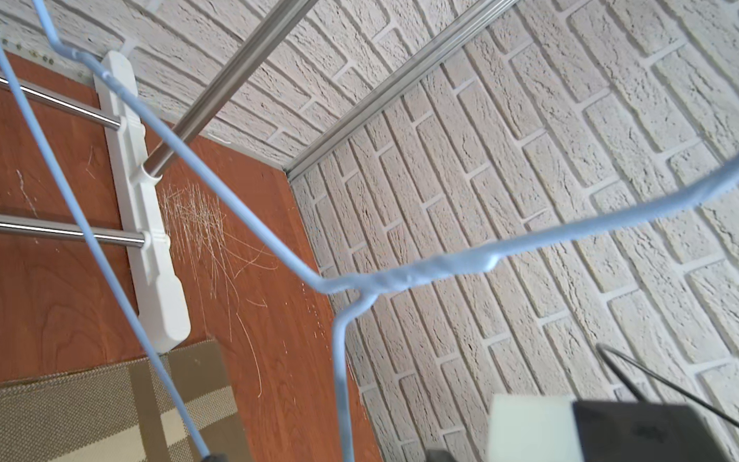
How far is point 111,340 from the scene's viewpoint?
12.69 inches

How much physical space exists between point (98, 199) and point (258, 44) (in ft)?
0.838

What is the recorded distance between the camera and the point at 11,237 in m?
0.291

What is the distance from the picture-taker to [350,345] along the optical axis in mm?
734

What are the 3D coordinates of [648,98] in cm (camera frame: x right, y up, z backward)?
(39.2, 17.2, -57.0)

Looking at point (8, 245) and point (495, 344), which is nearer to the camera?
point (8, 245)

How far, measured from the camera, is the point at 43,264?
0.994ft

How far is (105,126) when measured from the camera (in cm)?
42.8

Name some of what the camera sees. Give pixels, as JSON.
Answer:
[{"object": "held hanger", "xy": [400, 277]}]

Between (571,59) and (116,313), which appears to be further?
(571,59)

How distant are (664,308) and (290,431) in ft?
1.777

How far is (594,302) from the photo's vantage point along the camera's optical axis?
56.0 centimetres

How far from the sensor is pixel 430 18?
0.668 meters

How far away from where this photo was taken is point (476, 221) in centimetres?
65.2

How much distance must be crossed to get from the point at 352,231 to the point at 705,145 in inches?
21.52

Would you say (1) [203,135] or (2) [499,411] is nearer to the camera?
(2) [499,411]

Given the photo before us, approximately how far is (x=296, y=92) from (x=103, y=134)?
33.6cm

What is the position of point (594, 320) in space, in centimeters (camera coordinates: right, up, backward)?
(33.2, -12.8, -55.7)
